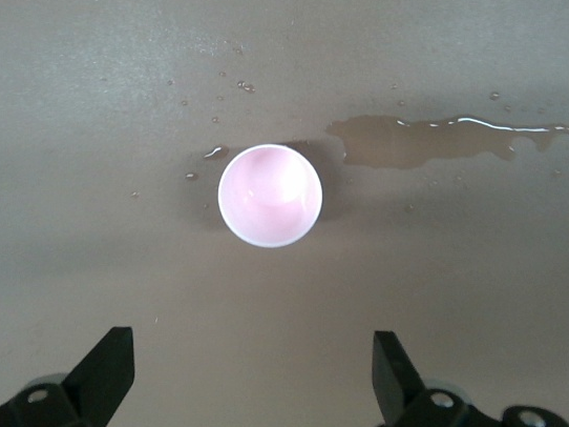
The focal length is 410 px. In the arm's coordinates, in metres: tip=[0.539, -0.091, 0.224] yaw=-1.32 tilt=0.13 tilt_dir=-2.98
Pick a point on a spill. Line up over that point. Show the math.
Spill: pixel (377, 141)
Where the gripper would land: (271, 211)
Offset right in the image ≈ 0.099 m
Offset up in the image ≈ 0.065 m
Image right, in the arm's axes = (cos(yaw), sin(yaw)) = (cos(-1.32), sin(-1.32)) = (0.248, -0.969)
Image up, in the arm's axes = (-sin(yaw), cos(yaw)) = (0.969, 0.248)
Move = offset right × image right + offset up × image up = 0.099 × (0.248, -0.969) + 0.065 × (0.969, 0.248) = (0.088, -0.080) m
Target = tip + move = (0.539, -0.091) + (0.088, -0.080) = (0.627, -0.171) m
Distance to move = √(0.088² + (-0.080)²) = 0.119 m
Lined up before the move (within 0.02 m)? 0.119 ≥ 0.02, so no
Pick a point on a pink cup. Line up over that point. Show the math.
Pink cup: pixel (270, 191)
Where the gripper would land: (271, 211)
Offset right in the image ≈ 0.000 m
Offset up in the image ≈ 0.020 m
Image right, in the arm's axes = (cos(yaw), sin(yaw)) = (cos(-1.32), sin(-1.32)) = (0.248, -0.969)
Image up, in the arm's axes = (-sin(yaw), cos(yaw)) = (0.969, 0.248)
Move = offset right × image right + offset up × image up = 0.000 × (0.248, -0.969) + 0.020 × (0.969, 0.248) = (0.019, 0.005) m
Target = tip + move = (0.539, -0.091) + (0.019, 0.005) = (0.558, -0.086) m
Distance to move = √(0.019² + 0.005²) = 0.01965 m
Lined up before the move (within 0.02 m)? 0.01965 < 0.02, so yes
